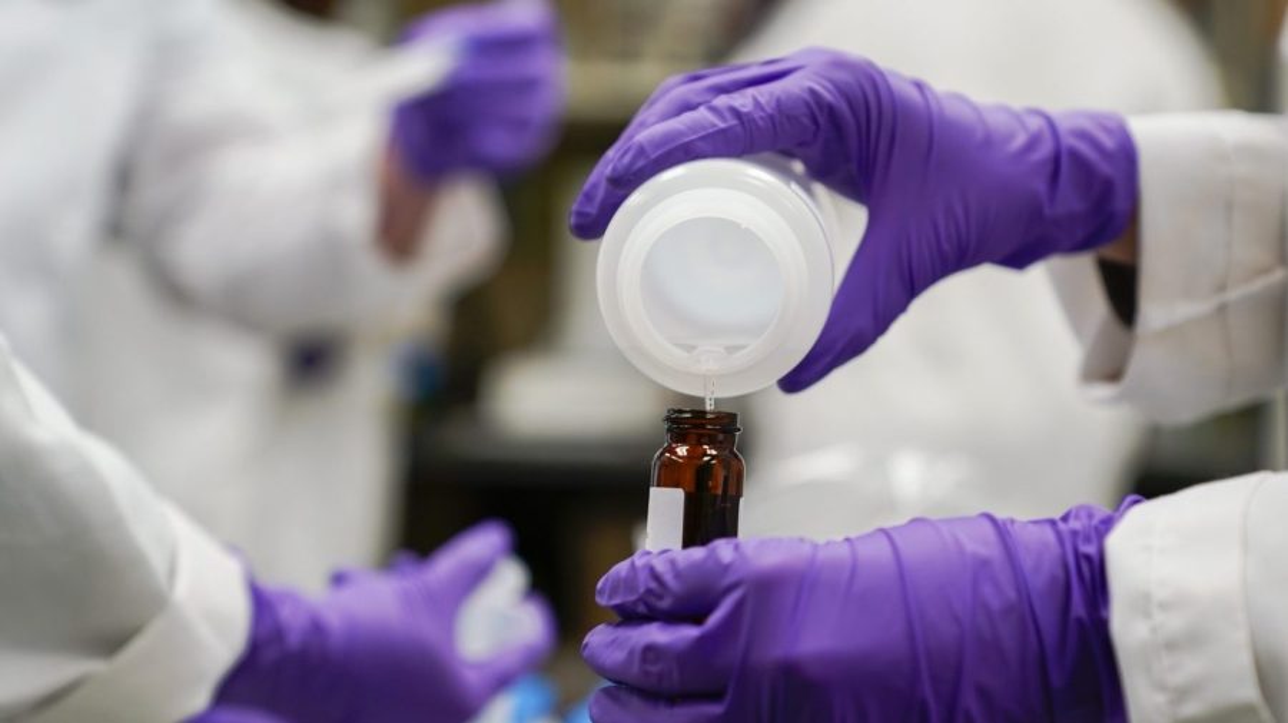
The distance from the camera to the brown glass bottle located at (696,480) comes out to 0.678 m.
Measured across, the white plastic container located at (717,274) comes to 0.080 m.
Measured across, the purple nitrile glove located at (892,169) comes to 0.100 m.
